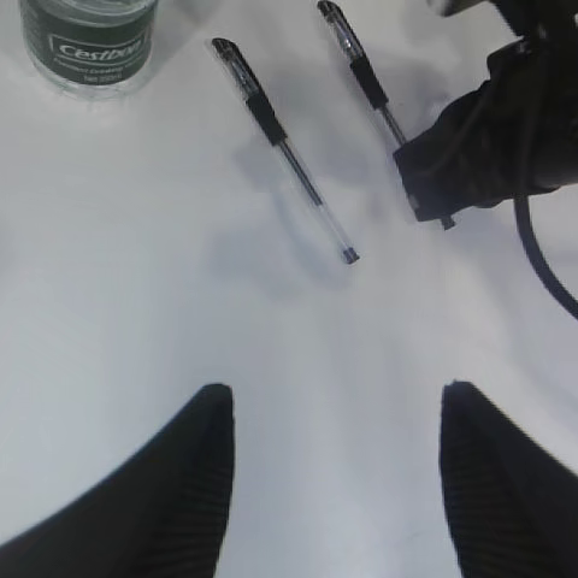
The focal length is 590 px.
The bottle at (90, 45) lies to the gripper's left.
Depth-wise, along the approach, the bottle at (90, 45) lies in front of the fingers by 171 millimeters.
